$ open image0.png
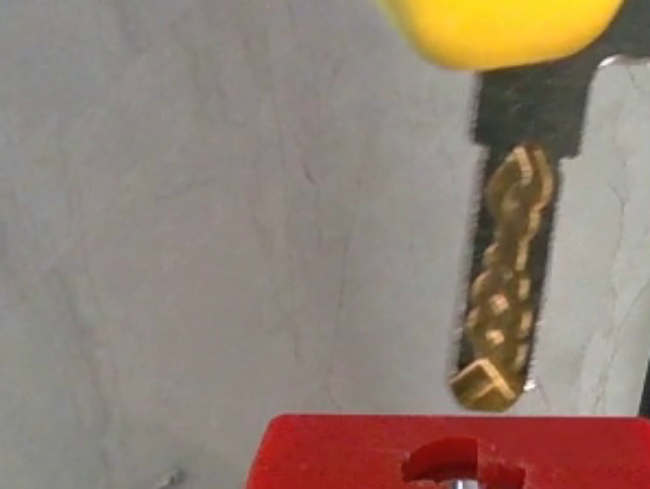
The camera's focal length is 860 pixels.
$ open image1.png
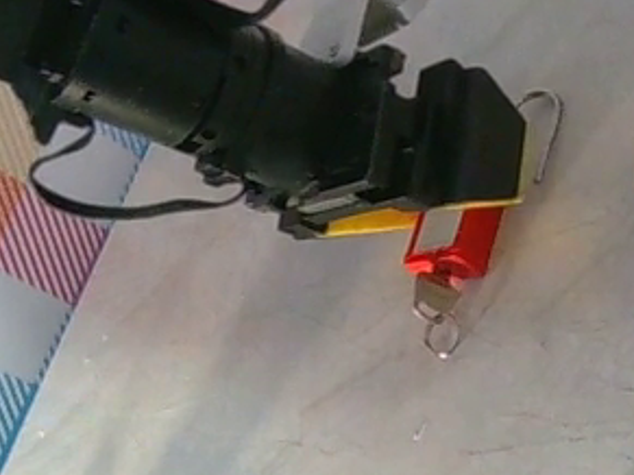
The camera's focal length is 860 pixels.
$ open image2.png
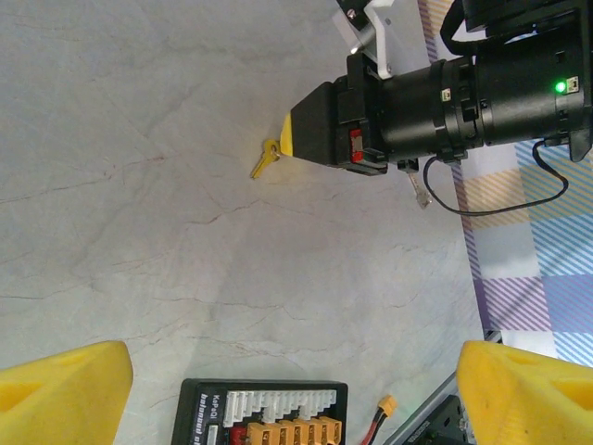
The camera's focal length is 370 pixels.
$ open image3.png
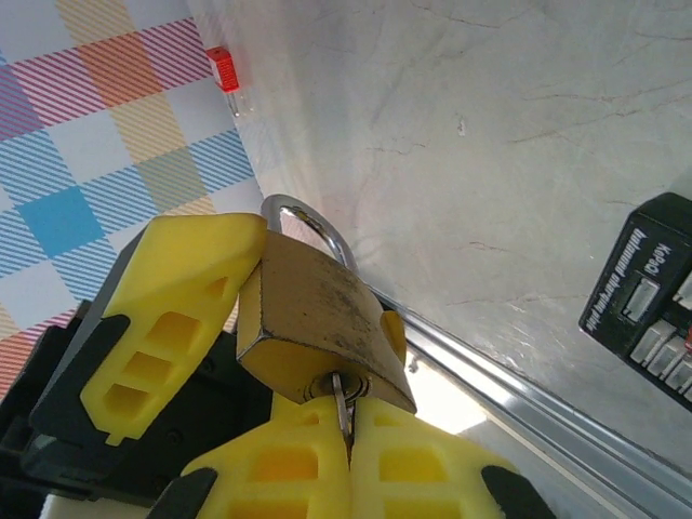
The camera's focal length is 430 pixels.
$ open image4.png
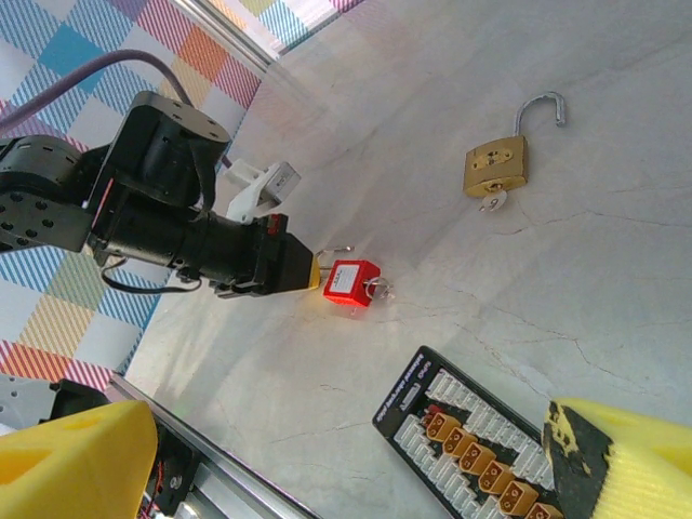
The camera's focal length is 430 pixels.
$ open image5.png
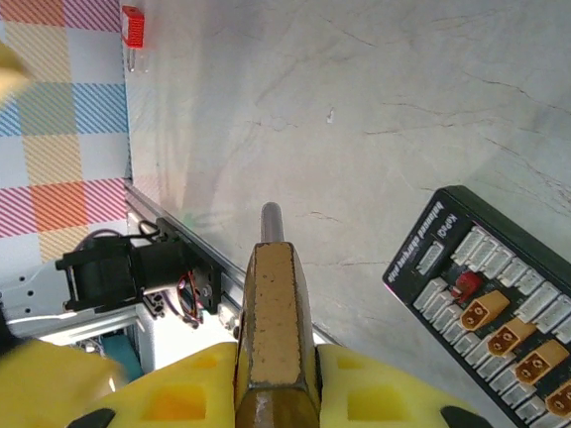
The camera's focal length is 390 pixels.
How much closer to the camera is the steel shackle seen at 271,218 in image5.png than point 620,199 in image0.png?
20.0 centimetres
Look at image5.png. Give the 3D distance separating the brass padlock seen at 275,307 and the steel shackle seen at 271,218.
4.5 centimetres
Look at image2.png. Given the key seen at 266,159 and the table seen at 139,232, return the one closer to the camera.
the table
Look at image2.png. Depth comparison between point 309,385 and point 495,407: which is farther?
point 309,385
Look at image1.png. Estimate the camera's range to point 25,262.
86.2 centimetres
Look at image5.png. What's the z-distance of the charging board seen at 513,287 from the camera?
17.0 centimetres
